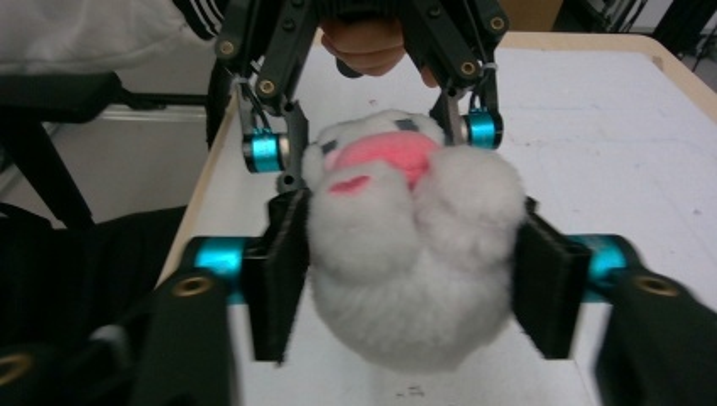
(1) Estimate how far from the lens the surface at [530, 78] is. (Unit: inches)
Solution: 17.0
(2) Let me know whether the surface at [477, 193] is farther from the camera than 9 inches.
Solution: No.
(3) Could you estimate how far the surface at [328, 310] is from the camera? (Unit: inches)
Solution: 3.7
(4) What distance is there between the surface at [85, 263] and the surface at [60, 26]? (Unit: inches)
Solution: 13.0
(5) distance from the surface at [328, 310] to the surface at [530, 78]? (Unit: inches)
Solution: 17.1
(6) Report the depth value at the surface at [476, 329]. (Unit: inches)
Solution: 4.0
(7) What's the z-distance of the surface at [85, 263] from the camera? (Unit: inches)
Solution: 18.8
